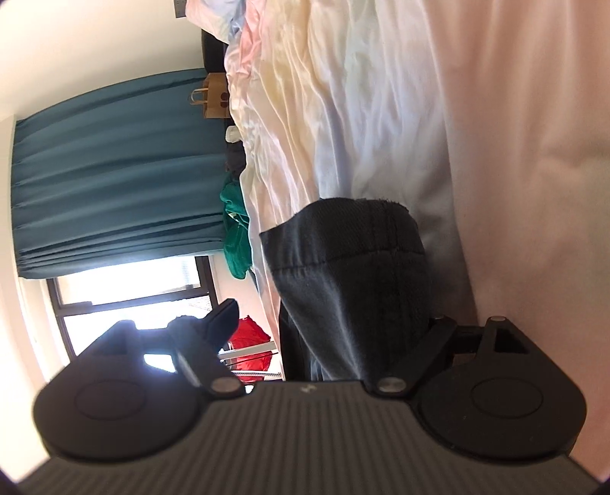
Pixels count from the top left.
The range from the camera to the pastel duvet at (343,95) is 0.237 m.
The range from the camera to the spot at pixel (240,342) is 1.432 m.
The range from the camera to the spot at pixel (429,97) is 0.124 m.
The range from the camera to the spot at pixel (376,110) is 0.188 m.
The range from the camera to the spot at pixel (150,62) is 1.425 m.
